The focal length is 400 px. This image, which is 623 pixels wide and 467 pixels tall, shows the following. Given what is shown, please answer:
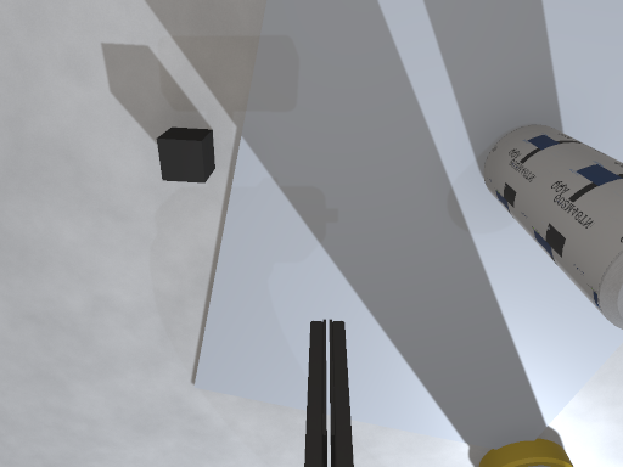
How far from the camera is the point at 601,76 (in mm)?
233

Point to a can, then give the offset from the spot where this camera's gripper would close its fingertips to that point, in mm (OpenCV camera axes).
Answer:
(566, 207), offset (108, -42, 73)

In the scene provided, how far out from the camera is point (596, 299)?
0.15 meters

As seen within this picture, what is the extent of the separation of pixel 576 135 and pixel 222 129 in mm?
225

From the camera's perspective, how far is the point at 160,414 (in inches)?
15.73

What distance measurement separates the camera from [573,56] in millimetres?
229

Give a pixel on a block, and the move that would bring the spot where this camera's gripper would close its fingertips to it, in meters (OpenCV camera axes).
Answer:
(186, 155), offset (-0.079, -0.078, 0.137)

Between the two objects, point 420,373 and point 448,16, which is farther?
point 420,373

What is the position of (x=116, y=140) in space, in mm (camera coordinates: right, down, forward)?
(-130, -62, 264)

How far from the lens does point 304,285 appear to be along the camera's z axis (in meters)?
0.31

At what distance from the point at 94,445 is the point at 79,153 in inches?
13.15

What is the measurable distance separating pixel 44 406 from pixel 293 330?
0.28 m

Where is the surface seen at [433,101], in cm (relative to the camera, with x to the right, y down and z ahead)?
(7.5, -8.1, 24.3)

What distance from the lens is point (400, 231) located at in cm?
28.8

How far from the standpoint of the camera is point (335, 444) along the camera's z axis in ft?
0.23

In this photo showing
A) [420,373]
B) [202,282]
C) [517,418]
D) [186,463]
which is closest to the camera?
[202,282]

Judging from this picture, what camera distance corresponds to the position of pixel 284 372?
362mm

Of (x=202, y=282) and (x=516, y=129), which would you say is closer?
(x=516, y=129)

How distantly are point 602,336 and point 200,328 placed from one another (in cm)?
33.8
